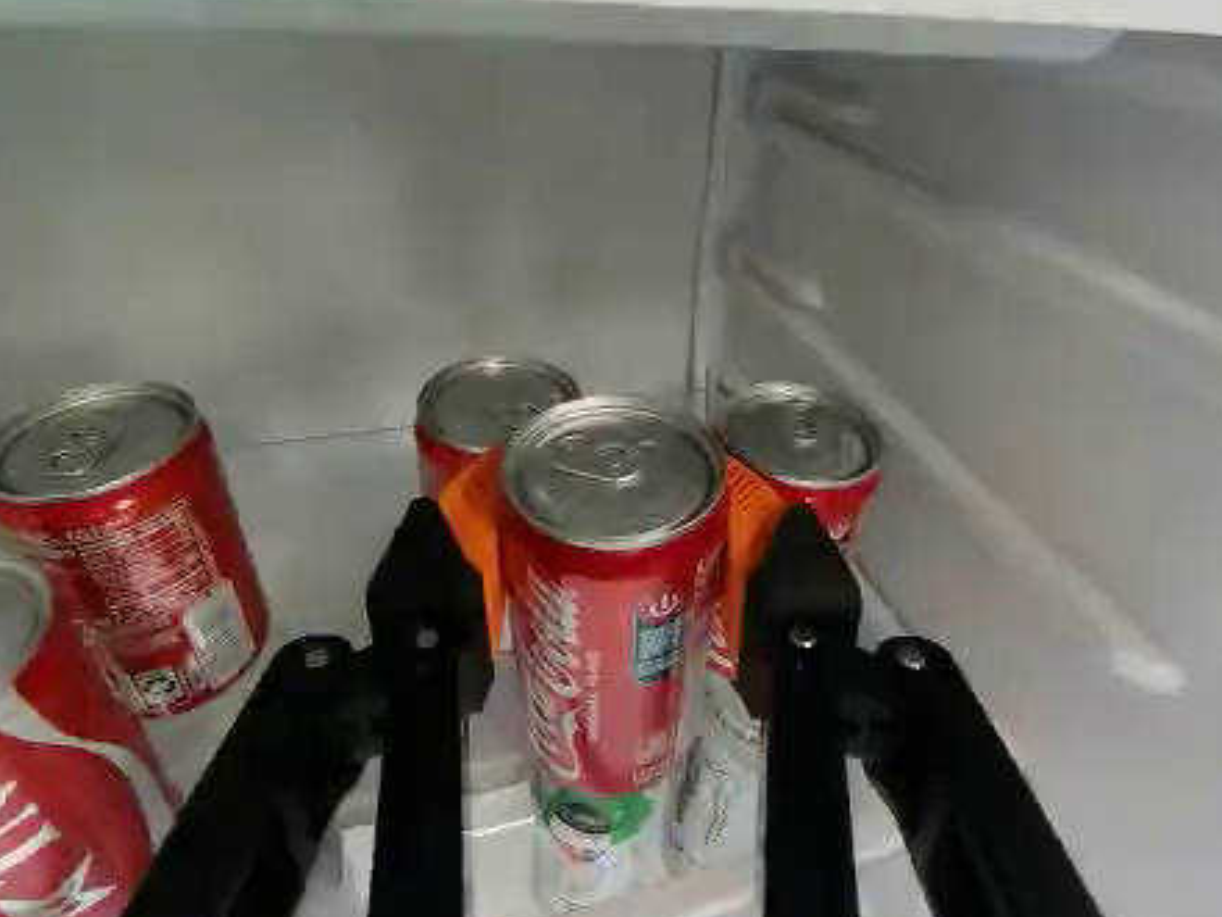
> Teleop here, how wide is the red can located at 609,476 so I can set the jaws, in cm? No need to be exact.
Maybe 5cm.
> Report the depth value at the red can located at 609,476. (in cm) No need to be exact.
Somewhere near 16cm.
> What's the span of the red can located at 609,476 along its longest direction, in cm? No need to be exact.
About 12cm, I think.
